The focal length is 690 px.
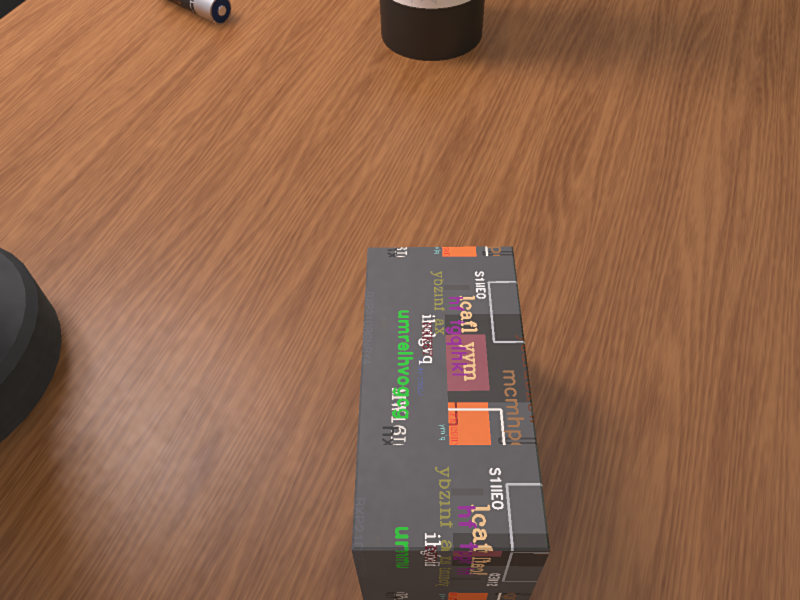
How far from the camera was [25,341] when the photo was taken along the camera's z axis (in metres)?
0.314

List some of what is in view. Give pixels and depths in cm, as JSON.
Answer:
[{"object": "box", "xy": [446, 431], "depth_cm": 23.6}]

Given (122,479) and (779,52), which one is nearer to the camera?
(122,479)

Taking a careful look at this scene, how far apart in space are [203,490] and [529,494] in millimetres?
152

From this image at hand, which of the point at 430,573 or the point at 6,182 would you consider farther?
the point at 6,182

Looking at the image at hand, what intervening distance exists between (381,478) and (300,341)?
0.448ft

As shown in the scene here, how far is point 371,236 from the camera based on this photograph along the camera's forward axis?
393 mm

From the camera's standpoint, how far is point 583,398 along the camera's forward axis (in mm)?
326

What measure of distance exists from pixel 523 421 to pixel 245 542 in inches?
5.17

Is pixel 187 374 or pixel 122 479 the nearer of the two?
pixel 122 479

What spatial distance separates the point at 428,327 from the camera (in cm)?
26.3

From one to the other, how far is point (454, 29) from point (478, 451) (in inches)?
13.66

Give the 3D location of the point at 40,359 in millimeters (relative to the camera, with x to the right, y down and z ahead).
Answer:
(-168, 28, 325)

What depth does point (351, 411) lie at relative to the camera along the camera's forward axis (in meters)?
0.324

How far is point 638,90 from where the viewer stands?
47.2 centimetres

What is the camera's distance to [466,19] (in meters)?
0.482

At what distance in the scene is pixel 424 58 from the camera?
498mm

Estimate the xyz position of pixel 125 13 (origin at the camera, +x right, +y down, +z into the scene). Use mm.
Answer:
(-217, -227, 550)
